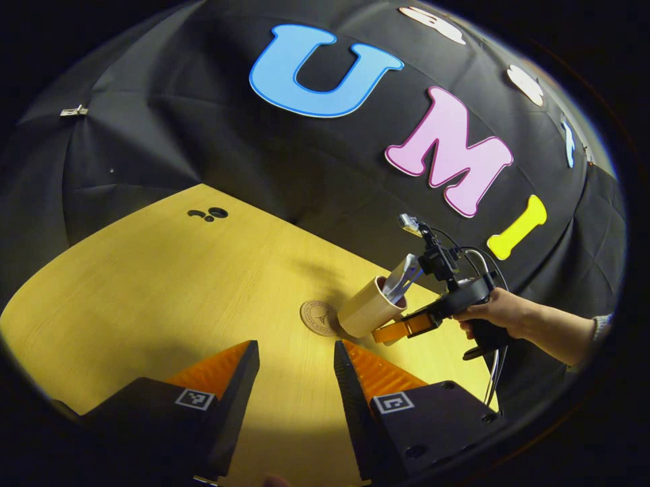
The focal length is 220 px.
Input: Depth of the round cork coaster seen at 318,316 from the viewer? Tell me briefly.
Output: 15.2 inches or so.
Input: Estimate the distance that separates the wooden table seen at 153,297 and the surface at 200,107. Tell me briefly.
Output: It's about 20.5 inches.
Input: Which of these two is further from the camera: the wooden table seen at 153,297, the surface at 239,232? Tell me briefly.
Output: I think the surface at 239,232.
